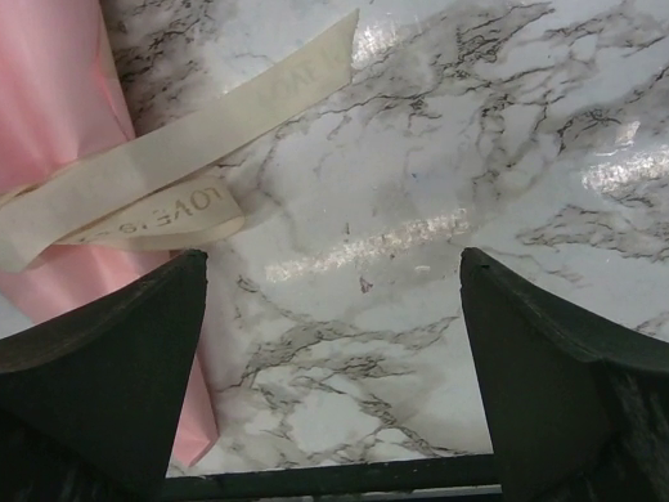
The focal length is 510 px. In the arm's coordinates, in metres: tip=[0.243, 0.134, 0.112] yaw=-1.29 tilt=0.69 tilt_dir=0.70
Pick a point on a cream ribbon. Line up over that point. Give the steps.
Cream ribbon: pixel (138, 196)
Where the gripper would land: (403, 188)
Error right in the image ≈ -0.108 m
Error up in the image ≈ 0.001 m
Image right, in the arm's axes = (cos(yaw), sin(yaw)) = (cos(-1.29), sin(-1.29)) = (0.277, -0.961)
Image up, in the arm's axes = (-sin(yaw), cos(yaw)) = (0.961, 0.277)
Move = error right · image right + error up · image up = -0.108 · (0.277, -0.961) + 0.001 · (0.961, 0.277) = (-0.029, 0.104) m
New position = tip + move = (0.243, 0.134) + (-0.029, 0.104) = (0.214, 0.238) m
Distance to move = √((-0.029)² + 0.104²) = 0.108 m
Lined up before the move (within 0.02 m)? 0.108 ≥ 0.02, so no
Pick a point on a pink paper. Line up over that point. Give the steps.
Pink paper: pixel (30, 95)
Where the gripper would land: (403, 188)
Error right in the image ≈ -0.151 m
Error up in the image ≈ 0.046 m
Image right, in the arm's axes = (cos(yaw), sin(yaw)) = (cos(-1.29), sin(-1.29)) = (0.277, -0.961)
Image up, in the arm's axes = (-sin(yaw), cos(yaw)) = (0.961, 0.277)
Move = error right · image right + error up · image up = -0.151 · (0.277, -0.961) + 0.046 · (0.961, 0.277) = (0.002, 0.158) m
New position = tip + move = (0.243, 0.134) + (0.002, 0.158) = (0.245, 0.292) m
Distance to move = √(0.002² + 0.158²) = 0.158 m
Lined up before the move (within 0.02 m)? 0.158 ≥ 0.02, so no
